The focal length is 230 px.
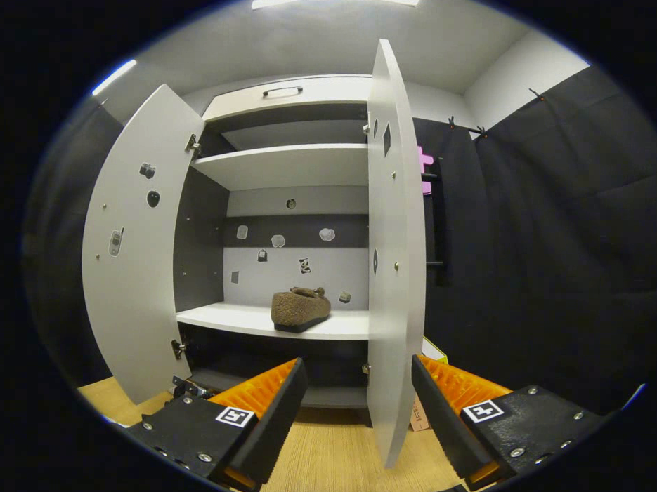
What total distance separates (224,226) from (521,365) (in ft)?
4.021

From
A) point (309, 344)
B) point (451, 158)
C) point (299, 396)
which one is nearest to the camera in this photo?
point (299, 396)

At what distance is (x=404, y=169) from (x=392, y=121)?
8.2 cm

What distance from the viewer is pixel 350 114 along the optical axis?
485 millimetres

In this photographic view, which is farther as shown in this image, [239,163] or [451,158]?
[451,158]

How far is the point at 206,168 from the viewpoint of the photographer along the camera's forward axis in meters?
0.504

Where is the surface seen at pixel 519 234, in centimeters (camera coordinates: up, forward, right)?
(6.1, 62.4, 71.9)

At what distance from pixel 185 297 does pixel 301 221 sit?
43.0 centimetres

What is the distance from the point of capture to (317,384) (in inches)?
17.70

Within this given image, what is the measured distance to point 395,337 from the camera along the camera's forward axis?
7.12 inches

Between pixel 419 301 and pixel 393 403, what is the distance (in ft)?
0.429

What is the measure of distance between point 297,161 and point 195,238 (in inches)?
13.91

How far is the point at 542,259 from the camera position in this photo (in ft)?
1.688

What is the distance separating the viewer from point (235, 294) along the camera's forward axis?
68.5 cm

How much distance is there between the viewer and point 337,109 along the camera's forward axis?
46.4 centimetres

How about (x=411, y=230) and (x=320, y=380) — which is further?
(x=320, y=380)

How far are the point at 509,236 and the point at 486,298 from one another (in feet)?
0.990

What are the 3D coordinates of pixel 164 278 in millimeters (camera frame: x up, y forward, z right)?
(-76, 400, -373)

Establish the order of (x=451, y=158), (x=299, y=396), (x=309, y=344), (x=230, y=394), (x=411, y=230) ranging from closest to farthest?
1. (x=230, y=394)
2. (x=299, y=396)
3. (x=411, y=230)
4. (x=309, y=344)
5. (x=451, y=158)

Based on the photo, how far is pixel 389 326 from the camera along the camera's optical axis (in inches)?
8.13

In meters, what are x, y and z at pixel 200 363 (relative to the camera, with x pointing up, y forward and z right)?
(-0.348, 0.451, -0.356)

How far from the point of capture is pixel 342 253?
68.0 cm

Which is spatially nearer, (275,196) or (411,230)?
(411,230)
